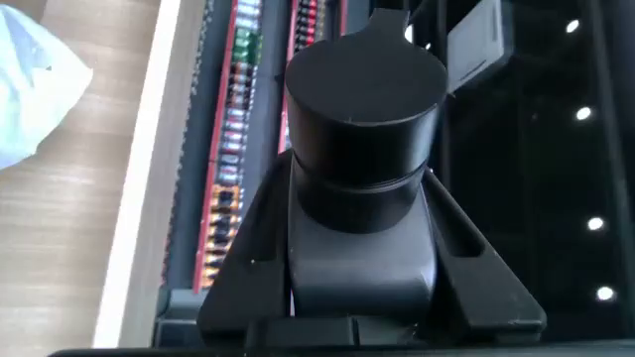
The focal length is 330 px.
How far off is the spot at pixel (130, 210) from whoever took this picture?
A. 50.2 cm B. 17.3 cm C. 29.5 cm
C
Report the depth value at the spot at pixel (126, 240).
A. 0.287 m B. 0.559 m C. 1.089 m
A
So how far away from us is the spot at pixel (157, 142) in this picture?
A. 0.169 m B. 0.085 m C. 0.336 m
C
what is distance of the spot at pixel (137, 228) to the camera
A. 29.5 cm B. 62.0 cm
A
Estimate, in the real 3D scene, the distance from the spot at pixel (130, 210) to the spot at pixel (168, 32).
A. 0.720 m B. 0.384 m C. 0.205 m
C
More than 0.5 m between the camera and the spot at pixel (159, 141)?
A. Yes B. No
B
